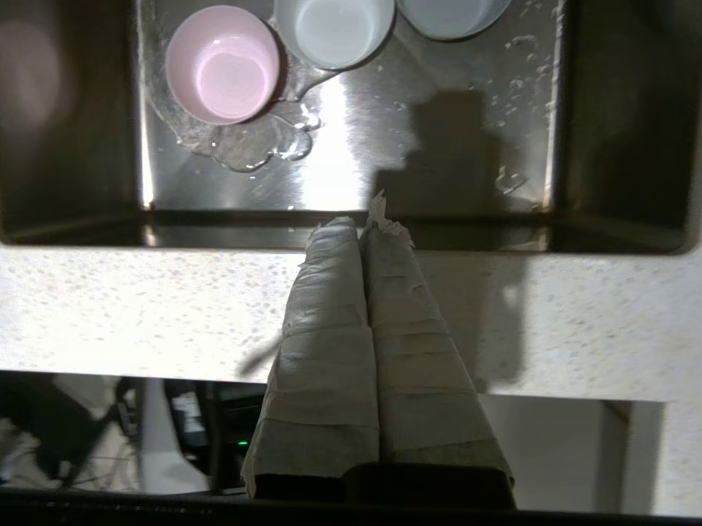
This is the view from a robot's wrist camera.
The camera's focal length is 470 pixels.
Measured in 3D, the distance from the surface at (x=371, y=92) to the worktop seen at (x=61, y=306) is 376 mm.
The camera is separated from the surface at (x=673, y=378) by 325 mm.
The distance from the surface at (x=583, y=278) to the surface at (x=521, y=131) is 256 mm.
The estimated distance from the surface at (x=499, y=332) to the surface at (x=89, y=255) is 298 mm.
The worktop seen at (x=61, y=306) has a depth from the camera of 340 mm.
Of the surface at (x=499, y=332) and the surface at (x=371, y=92), the more remote from the camera is the surface at (x=371, y=92).
In the depth comparison of the surface at (x=521, y=131) and the surface at (x=89, y=255), the closer one is the surface at (x=89, y=255).
